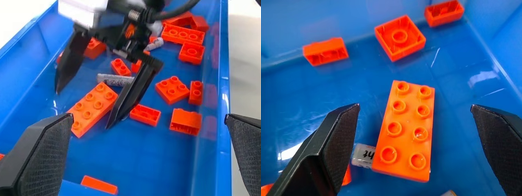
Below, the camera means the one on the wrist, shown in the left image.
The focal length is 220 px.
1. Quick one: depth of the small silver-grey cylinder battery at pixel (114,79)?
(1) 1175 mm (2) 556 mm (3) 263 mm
(3)
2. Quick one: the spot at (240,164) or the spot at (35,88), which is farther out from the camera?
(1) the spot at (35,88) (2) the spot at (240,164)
(1)
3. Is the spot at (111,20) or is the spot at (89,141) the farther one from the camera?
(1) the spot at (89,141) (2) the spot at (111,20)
(1)
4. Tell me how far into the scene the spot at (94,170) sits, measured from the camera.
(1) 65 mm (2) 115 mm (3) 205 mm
(3)
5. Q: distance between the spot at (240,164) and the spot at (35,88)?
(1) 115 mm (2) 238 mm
(2)
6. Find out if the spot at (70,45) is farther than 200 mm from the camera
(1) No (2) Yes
(2)
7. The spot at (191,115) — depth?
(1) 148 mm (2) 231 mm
(2)
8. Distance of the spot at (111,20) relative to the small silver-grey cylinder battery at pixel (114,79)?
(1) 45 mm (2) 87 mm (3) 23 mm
(2)
